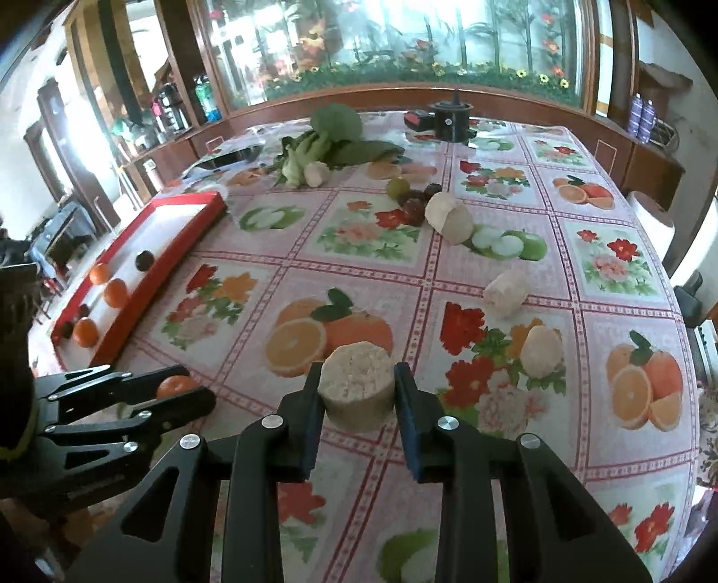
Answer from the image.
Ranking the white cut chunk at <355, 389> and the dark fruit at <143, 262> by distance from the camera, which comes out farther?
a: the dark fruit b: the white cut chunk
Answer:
a
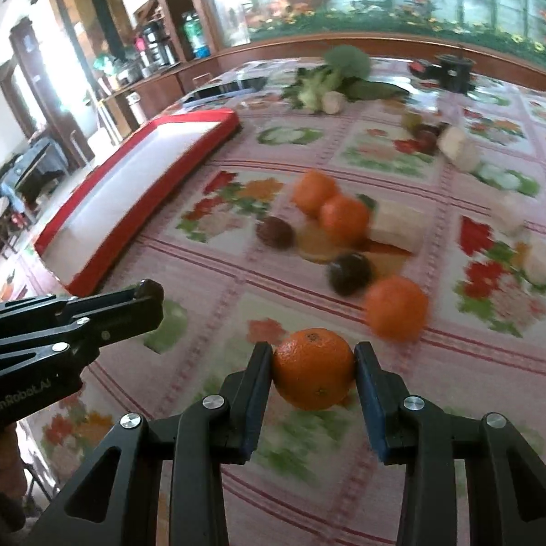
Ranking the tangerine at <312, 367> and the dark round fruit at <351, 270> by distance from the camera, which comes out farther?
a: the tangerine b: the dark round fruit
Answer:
b
